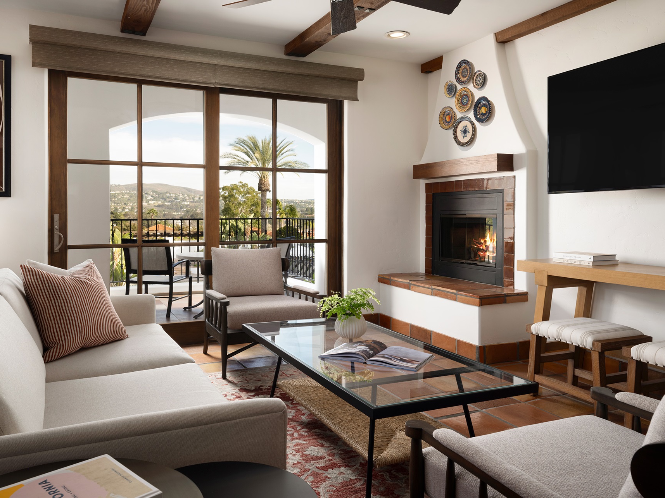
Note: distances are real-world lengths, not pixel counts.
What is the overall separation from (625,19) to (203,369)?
3549mm

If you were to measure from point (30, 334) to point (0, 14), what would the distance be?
2.64 m

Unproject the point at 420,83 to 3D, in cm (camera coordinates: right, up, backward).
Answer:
(84, 158, -493)

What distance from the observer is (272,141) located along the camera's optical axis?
4.48m

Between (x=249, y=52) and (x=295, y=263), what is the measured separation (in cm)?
184

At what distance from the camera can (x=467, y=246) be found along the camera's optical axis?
4.44 metres

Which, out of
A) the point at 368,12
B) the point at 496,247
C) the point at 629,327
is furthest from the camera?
the point at 496,247

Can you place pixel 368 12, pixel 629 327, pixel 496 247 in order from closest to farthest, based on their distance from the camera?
pixel 629 327 → pixel 368 12 → pixel 496 247

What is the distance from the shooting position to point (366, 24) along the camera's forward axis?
3886 millimetres

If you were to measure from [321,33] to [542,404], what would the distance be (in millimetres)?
2931

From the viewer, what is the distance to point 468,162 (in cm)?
411

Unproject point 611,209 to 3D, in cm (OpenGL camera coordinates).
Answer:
(183, 26, -338)

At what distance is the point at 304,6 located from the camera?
3.56m

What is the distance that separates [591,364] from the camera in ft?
10.2

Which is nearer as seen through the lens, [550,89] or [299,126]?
[550,89]

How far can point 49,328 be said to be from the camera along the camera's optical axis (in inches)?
89.0

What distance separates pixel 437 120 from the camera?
4.67m

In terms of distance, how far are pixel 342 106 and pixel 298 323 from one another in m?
2.43

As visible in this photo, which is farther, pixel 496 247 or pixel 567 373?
pixel 496 247

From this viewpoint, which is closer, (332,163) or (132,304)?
(132,304)

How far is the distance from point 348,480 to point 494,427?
0.91 meters

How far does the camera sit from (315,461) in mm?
2152

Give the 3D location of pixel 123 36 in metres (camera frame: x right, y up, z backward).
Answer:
(-1.56, 1.59, -3.82)
